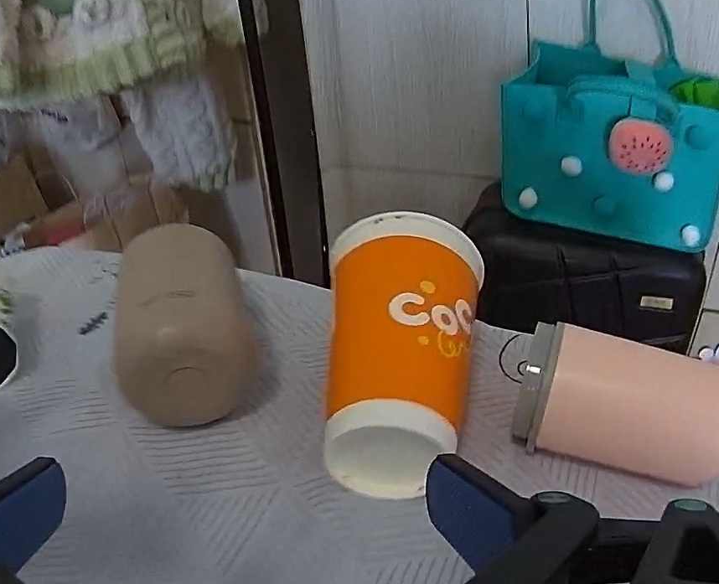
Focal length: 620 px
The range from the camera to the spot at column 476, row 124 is 938 mm.
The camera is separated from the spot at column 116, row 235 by 1050 mm.
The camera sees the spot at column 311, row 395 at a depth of 344 mm.
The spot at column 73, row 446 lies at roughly 311 mm from the camera.
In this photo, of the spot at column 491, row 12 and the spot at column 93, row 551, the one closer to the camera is the spot at column 93, row 551.
